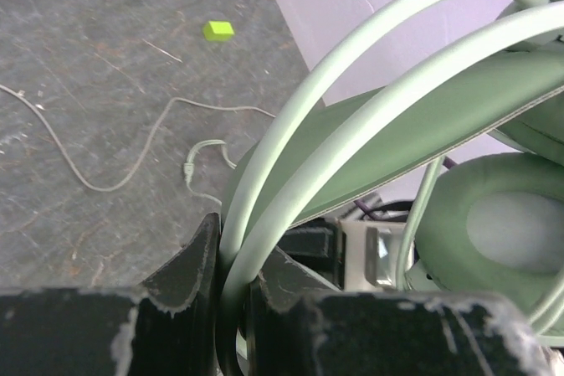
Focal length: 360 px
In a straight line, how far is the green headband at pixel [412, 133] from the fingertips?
7.7 cm
